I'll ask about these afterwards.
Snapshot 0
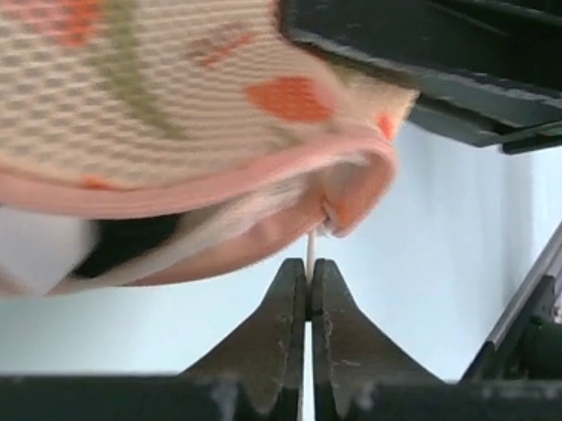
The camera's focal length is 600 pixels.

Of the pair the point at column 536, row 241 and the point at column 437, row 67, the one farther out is the point at column 536, row 241.
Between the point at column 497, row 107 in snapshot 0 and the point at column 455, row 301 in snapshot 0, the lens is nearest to the point at column 497, row 107 in snapshot 0.
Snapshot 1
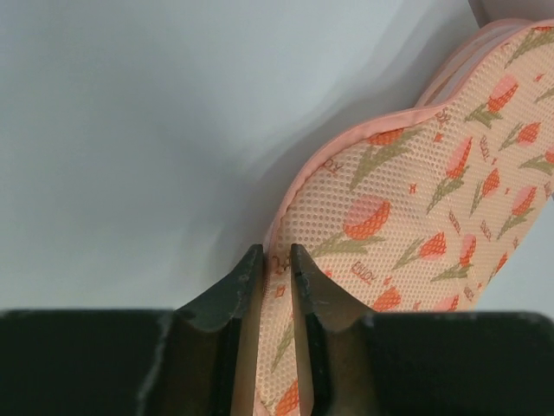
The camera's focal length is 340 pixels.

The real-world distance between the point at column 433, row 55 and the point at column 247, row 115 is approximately 134 millimetres.
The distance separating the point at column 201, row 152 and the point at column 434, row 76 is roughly 153 millimetres.
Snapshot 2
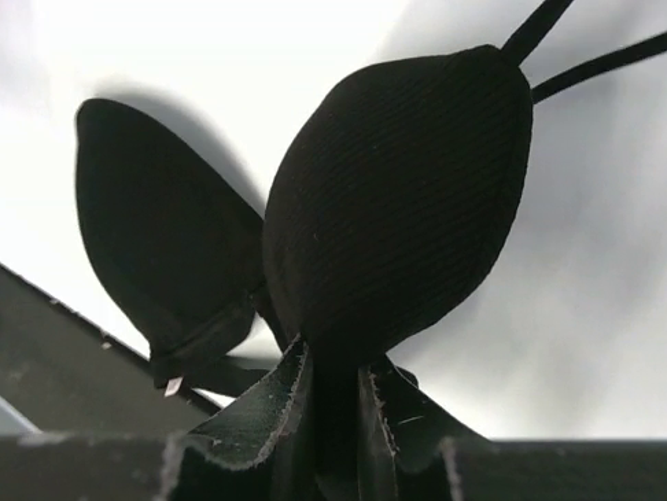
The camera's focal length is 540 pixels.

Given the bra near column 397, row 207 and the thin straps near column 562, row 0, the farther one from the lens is the thin straps.
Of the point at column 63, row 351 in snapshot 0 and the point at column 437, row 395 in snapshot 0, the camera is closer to the point at column 437, row 395 in snapshot 0.
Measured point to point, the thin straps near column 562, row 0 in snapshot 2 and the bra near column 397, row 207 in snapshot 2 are 91 millimetres apart.
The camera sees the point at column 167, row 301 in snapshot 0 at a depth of 176 millimetres.
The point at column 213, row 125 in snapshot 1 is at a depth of 145 millimetres.
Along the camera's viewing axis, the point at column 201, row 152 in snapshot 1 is 145 millimetres out.
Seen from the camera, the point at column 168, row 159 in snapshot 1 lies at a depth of 139 millimetres.
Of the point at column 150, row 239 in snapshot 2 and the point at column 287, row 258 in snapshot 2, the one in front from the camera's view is the point at column 287, row 258 in snapshot 2.
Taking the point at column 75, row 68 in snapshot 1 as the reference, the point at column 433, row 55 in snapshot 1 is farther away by 87 millimetres.
